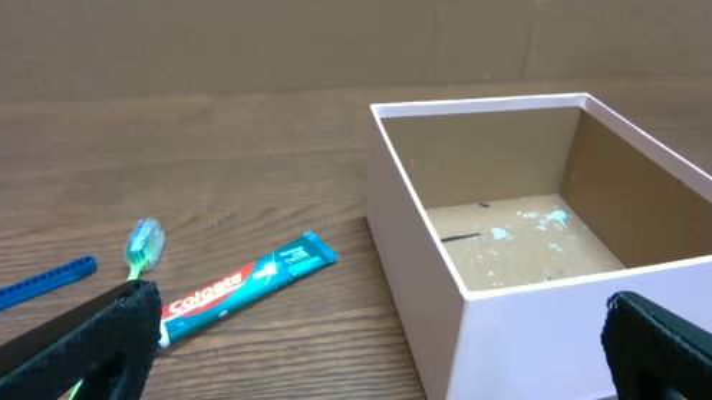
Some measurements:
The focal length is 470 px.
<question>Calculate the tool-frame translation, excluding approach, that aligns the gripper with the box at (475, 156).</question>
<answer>right 8.0 cm; down 11.0 cm</answer>
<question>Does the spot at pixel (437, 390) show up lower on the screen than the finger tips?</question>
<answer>yes</answer>
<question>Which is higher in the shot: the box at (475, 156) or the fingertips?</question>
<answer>the box at (475, 156)</answer>
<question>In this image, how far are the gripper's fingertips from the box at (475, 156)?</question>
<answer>30.7 cm</answer>
